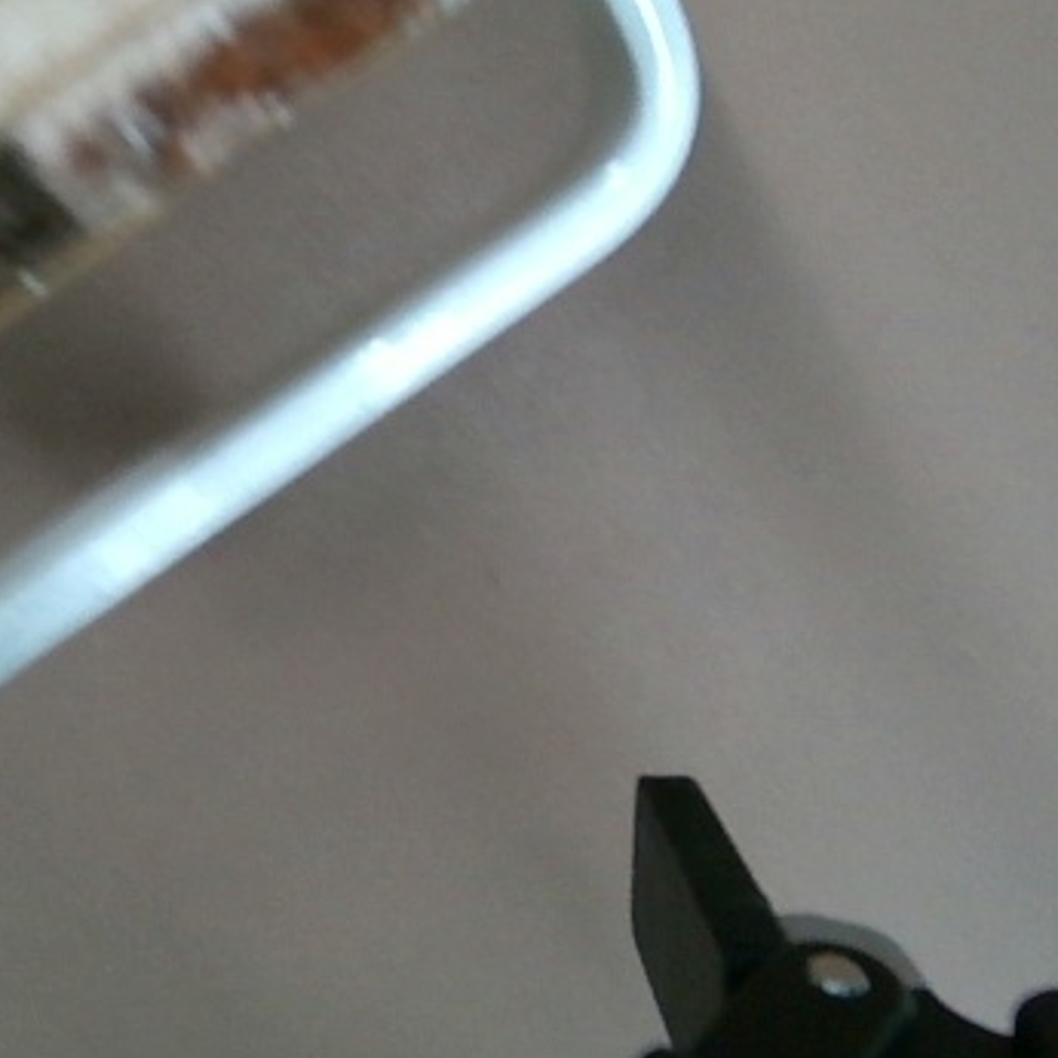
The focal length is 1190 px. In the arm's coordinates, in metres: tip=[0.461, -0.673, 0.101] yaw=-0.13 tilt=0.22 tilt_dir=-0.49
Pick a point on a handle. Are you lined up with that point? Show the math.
Handle: pixel (378, 372)
Where the gripper would land: (211, 599)
Gap right in the image: about 0.006 m
Gap up in the image: about 0.072 m
Image right, in the arm's axes = (cos(yaw), sin(yaw)) = (cos(-0.13), sin(-0.13)) = (0.992, -0.130)
Image up, in the arm's axes = (-sin(yaw), cos(yaw)) = (0.130, 0.992)
Move = gap right * image right + gap up * image up = 0.006 * (0.992, -0.130) + 0.072 * (0.130, 0.992) = (0.015, 0.071) m
New position = tip + move = (0.461, -0.673) + (0.015, 0.071) = (0.476, -0.602) m
Distance to move = sqrt(0.015^2 + 0.071^2) = 0.073 m
Lined up (within 0.02 m)? 0.073 >= 0.02, so no
